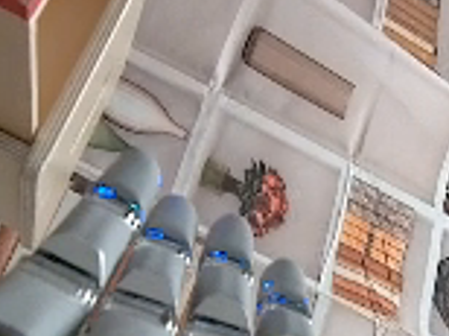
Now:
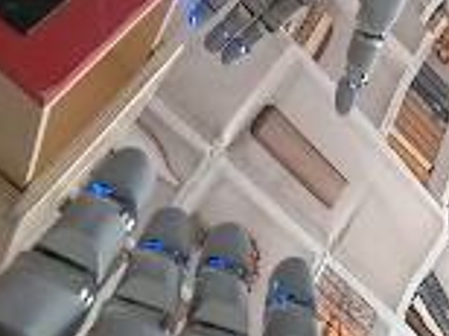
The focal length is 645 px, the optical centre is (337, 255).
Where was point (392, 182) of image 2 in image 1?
[400, 75]
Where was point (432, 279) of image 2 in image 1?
out of view
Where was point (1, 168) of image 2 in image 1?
[3, 124]
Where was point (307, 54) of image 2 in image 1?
out of view
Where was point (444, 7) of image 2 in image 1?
out of view
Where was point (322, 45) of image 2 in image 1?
out of view
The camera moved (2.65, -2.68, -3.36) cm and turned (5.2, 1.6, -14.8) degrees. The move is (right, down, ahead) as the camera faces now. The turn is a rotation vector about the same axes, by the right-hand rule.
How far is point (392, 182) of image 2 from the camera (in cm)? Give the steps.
Same point in image 1: (400, 75)
Lens distortion: small, but non-square pixels can throw off triangulation
Depth ~ 101.0 cm
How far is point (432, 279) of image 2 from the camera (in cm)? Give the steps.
Same point in image 1: out of view, so can't triangulate
Depth ~ 103.4 cm
